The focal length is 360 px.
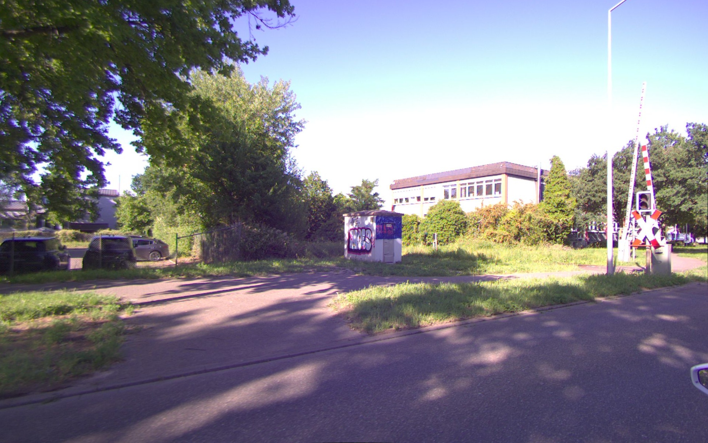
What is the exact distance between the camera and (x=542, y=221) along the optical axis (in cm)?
3026

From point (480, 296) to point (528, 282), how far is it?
2.67 m

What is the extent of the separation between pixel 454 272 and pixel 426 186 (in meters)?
35.2

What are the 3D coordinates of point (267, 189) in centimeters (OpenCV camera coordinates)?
(-497, -187, 2019)

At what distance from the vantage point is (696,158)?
27.6 m

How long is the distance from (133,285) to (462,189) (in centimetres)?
3889

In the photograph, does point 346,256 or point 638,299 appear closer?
point 638,299

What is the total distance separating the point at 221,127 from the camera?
841 cm

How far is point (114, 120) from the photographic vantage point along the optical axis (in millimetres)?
8424

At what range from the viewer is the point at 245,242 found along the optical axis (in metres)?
17.7

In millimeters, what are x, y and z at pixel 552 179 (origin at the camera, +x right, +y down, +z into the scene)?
(16628, -3615, 30860)

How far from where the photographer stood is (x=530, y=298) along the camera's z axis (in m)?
7.80

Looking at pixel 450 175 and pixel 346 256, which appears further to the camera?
pixel 450 175

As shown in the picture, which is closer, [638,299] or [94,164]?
[638,299]

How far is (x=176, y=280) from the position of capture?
978 cm

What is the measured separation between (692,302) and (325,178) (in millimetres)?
53330

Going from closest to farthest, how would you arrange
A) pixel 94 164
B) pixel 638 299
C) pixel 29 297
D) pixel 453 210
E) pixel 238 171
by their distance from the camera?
pixel 29 297 < pixel 638 299 < pixel 94 164 < pixel 238 171 < pixel 453 210

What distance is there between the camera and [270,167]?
19.8 metres

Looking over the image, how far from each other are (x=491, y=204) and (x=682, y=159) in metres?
16.9

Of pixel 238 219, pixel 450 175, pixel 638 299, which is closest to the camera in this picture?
pixel 638 299

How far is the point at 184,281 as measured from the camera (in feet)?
31.6

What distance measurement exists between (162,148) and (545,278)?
33.8 ft

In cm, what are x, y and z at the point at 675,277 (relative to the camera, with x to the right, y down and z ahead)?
(1018, 161, 1158)
